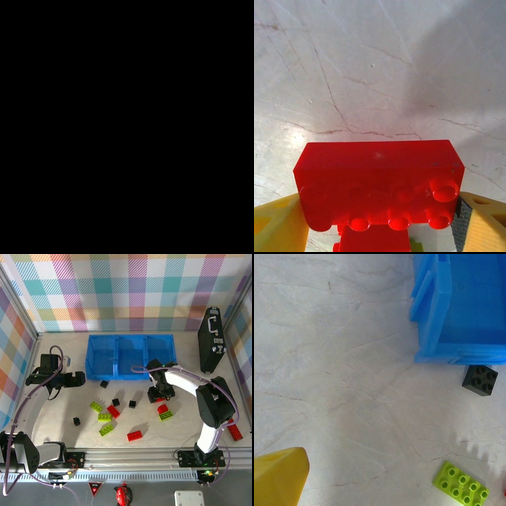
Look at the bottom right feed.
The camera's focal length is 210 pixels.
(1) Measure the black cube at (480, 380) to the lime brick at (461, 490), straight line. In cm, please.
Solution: It's about 13.1 centimeters.
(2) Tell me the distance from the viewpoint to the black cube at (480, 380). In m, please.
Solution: About 0.250 meters.
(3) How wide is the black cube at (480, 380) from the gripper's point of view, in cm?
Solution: Best guess: 3.6 centimeters.
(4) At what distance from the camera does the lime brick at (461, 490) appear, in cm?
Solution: It's about 23.6 centimeters away.
